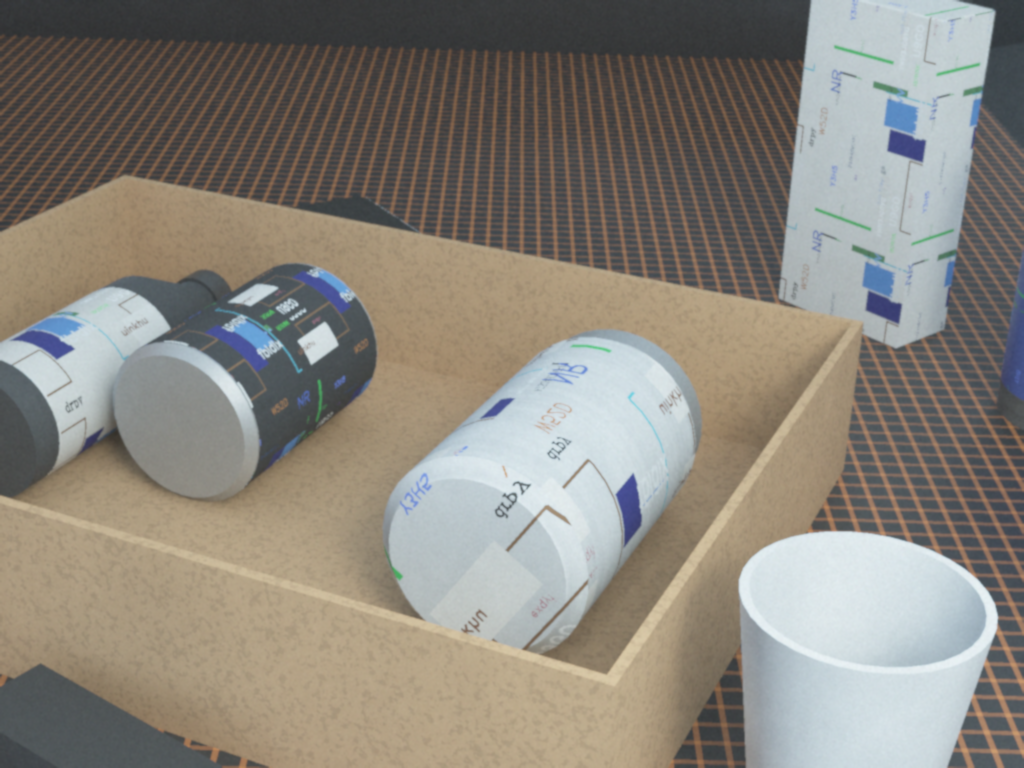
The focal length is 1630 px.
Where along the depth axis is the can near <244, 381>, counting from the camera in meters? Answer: 0.676 m
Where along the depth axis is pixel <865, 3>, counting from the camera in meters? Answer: 0.835 m
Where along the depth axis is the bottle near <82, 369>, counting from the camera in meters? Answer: 0.710 m
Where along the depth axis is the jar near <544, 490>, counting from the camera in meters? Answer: 0.572 m
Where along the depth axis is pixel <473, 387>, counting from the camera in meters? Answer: 0.816 m
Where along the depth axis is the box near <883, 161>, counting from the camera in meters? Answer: 0.853 m
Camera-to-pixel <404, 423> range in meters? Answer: 0.779 m
